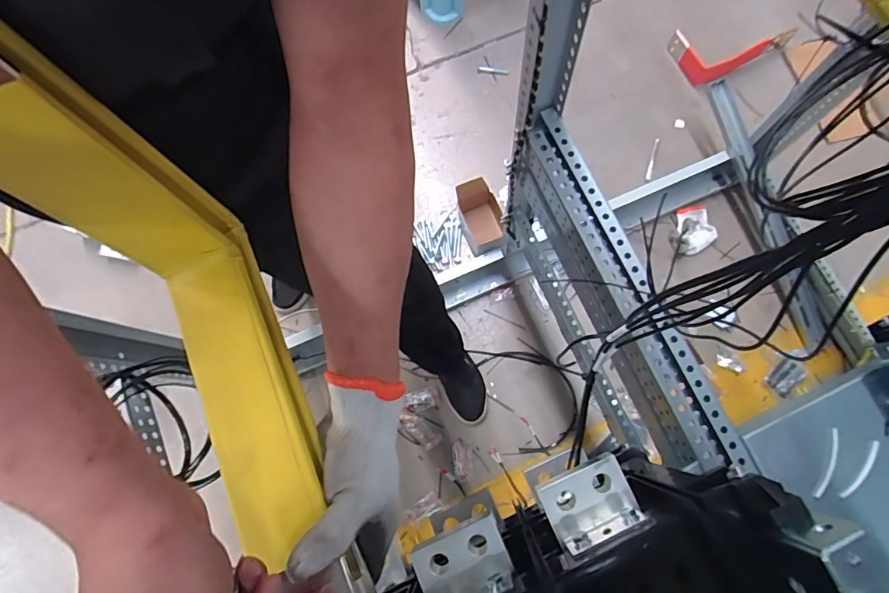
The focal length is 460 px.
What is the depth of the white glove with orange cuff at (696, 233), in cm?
118.3
